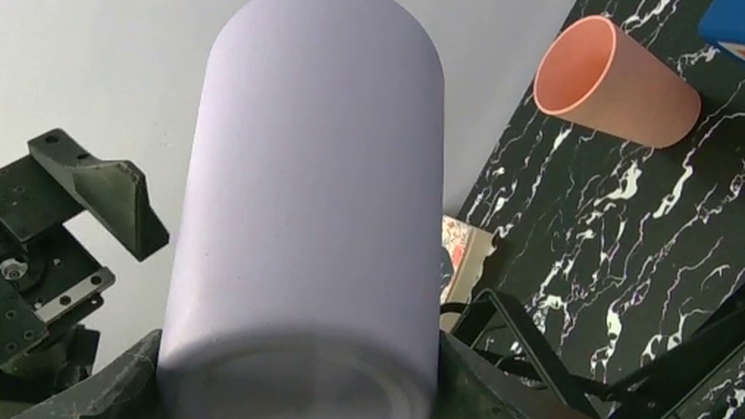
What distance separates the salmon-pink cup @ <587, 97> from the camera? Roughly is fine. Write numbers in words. forty-seven centimetres
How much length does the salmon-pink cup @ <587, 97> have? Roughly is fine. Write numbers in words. fourteen centimetres
